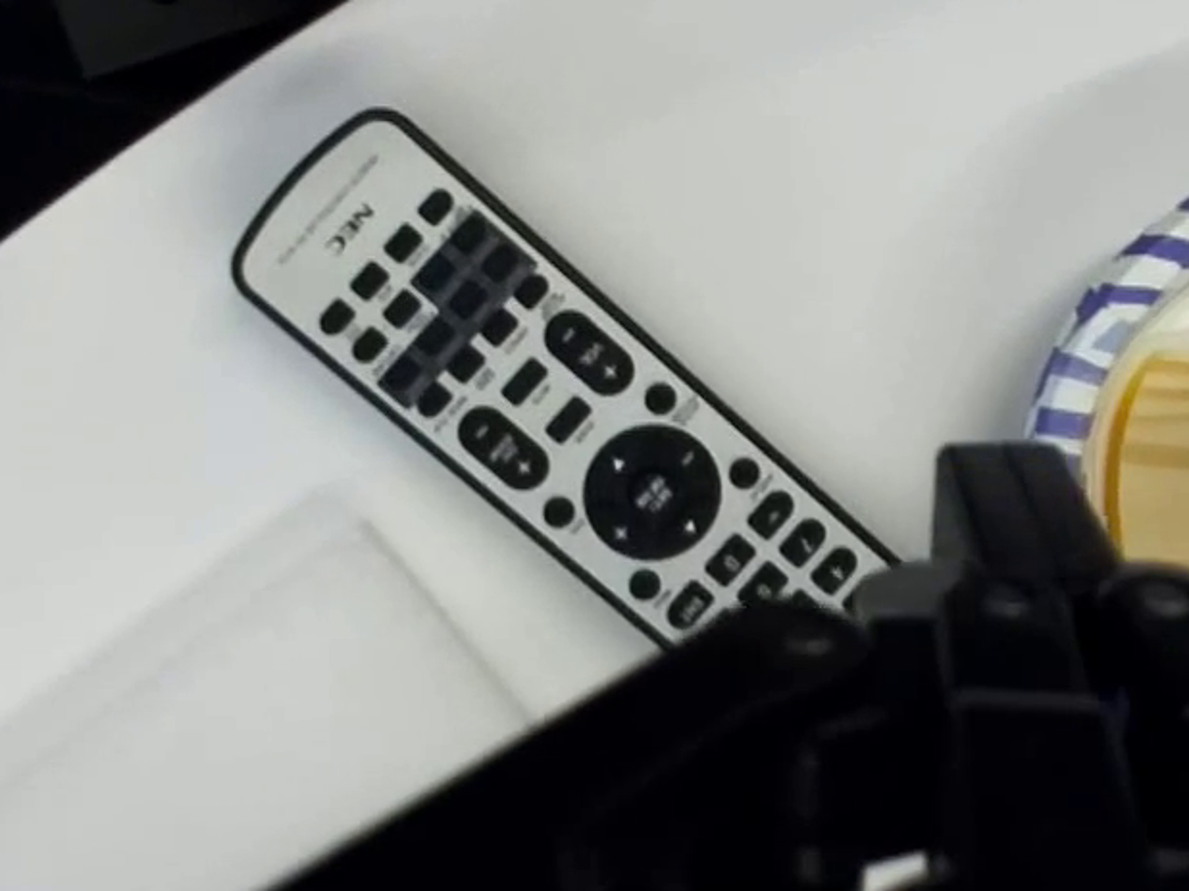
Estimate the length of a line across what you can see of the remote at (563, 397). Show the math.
Physical size ≈ 4.9 cm
Opposite edges: (480, 491), (632, 320)
Size in the image = sqrt((632 - 480)^2 + (491 - 320)^2) = 229 px
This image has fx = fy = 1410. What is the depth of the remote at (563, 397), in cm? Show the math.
Distance = focal length * physical size / size in the image = 1410 * 4.9 / 229 = 30.2 cm
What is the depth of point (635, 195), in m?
0.322
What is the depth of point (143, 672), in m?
0.318
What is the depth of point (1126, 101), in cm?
33.6
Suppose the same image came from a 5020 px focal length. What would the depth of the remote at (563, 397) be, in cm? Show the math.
Distance = focal length * physical size / size in the image = 5020 * 4.9 / 229 = 107.4 cm
